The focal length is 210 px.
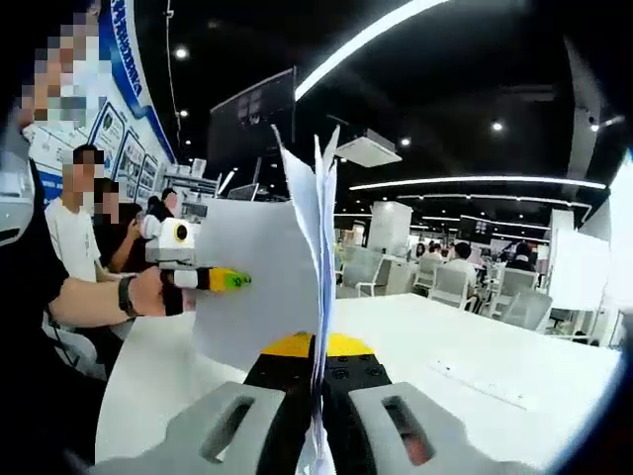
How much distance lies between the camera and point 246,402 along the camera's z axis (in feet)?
0.197

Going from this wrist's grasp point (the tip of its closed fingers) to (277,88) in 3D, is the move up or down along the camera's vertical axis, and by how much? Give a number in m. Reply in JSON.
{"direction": "up", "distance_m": 0.638}

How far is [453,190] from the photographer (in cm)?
451.3

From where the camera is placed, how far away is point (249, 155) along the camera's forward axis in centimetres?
76.6

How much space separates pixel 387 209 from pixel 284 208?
6.541 meters

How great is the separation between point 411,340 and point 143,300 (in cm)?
60.2

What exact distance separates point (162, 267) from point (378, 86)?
2806 millimetres

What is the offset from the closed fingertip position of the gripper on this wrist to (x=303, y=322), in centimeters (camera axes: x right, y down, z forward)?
(-2.7, 3.5, 9.2)

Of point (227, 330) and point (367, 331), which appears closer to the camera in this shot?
point (227, 330)

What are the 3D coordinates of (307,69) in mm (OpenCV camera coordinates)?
(-120, -2070, 1897)

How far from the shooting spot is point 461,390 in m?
0.243

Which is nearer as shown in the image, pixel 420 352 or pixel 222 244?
pixel 222 244

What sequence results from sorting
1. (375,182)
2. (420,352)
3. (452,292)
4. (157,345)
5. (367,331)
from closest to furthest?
(157,345)
(420,352)
(367,331)
(452,292)
(375,182)

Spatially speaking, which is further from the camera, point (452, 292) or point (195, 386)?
point (452, 292)

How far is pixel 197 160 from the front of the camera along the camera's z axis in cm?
399.9

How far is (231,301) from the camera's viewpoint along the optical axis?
244 millimetres

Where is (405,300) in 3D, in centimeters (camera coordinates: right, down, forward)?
(41.5, 28.0, 89.6)

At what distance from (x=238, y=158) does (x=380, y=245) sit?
597.6 centimetres

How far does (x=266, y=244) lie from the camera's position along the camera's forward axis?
237 mm

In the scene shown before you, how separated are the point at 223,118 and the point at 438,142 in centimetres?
335.6

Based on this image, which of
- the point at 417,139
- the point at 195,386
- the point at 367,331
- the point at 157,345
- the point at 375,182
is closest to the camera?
the point at 195,386

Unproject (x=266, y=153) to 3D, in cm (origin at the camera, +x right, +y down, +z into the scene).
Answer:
(-18.9, -32.6, 72.1)

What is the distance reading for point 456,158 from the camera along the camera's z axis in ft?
10.013

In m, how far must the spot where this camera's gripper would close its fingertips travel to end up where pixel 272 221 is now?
0.147

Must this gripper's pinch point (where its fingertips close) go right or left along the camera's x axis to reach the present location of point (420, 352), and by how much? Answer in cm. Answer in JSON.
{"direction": "right", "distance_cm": 24.0}

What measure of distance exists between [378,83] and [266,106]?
2105 mm

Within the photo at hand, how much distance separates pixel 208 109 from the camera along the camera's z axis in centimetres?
281.9
